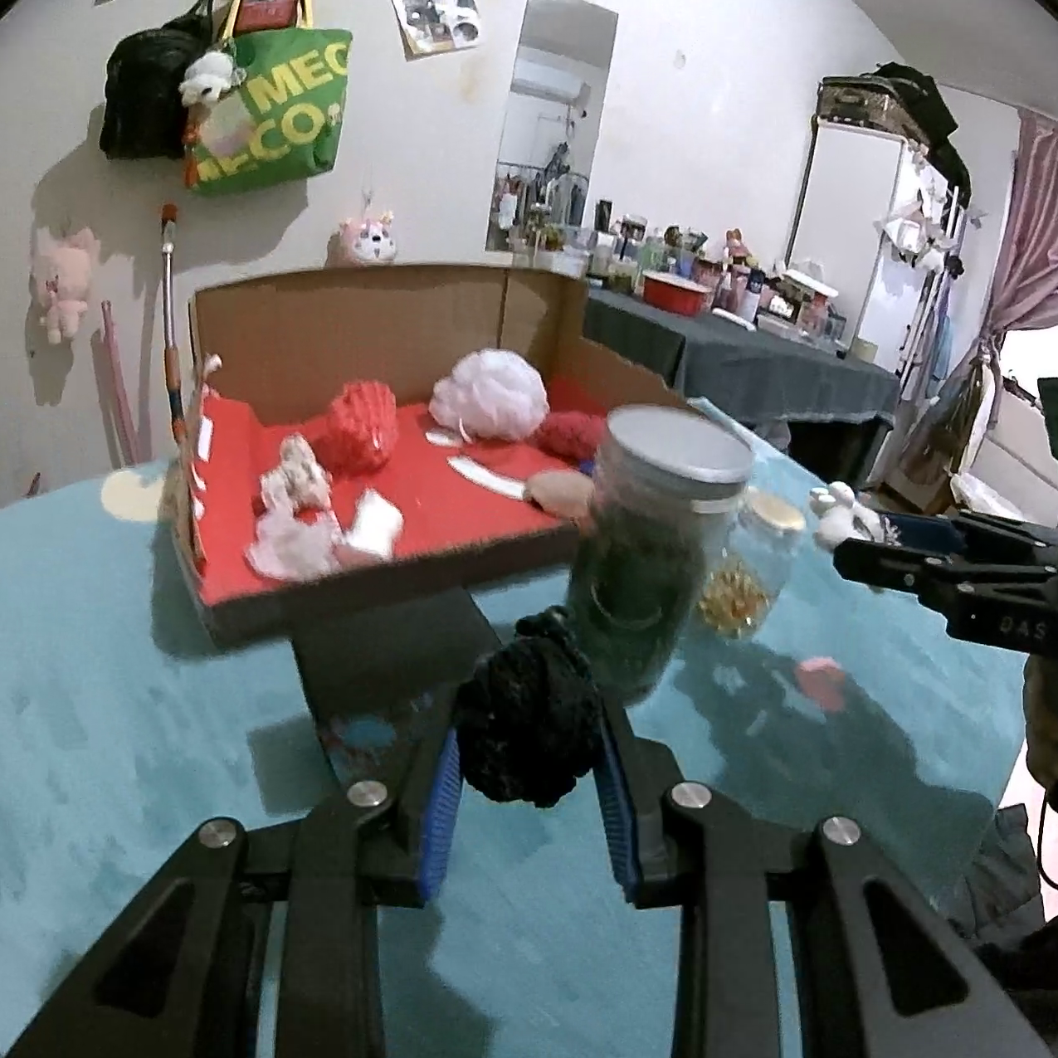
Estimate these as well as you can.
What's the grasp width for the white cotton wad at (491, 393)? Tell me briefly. The estimated width of the white cotton wad at (491, 393) is 0.096 m.
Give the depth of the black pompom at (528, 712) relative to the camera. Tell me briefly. The black pompom at (528, 712) sits 0.103 m from the camera.
